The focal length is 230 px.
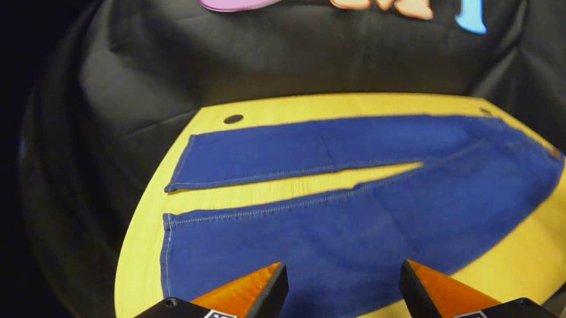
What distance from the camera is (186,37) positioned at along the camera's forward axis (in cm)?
57.3

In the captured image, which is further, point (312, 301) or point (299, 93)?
point (299, 93)

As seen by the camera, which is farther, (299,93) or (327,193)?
(299,93)

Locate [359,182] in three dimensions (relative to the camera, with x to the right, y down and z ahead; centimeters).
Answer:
(11.1, 3.9, 31.0)

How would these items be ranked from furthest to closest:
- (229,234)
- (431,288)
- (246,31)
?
(246,31) → (229,234) → (431,288)

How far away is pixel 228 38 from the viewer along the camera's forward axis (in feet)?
1.96

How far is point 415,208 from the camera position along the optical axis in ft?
0.81

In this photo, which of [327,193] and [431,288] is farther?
[327,193]

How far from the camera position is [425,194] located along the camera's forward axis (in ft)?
0.86

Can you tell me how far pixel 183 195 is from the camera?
0.34 meters

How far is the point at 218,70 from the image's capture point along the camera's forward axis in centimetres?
66.1

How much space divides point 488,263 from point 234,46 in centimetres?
81.1

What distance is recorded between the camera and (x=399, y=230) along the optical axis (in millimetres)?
221

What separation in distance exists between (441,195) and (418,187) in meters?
0.04

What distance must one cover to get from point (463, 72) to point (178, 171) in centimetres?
96.2

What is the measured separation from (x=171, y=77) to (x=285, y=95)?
412 millimetres

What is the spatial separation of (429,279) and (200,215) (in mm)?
288

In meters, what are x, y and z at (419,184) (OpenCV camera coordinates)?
(0.198, 0.042, 0.282)

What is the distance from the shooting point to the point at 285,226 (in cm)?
26.0

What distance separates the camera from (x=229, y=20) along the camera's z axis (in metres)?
0.55

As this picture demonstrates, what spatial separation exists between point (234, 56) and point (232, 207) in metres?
0.56

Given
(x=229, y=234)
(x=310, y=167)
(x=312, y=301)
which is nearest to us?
(x=312, y=301)

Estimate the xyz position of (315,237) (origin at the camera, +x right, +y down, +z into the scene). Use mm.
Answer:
(34, 101, 238)
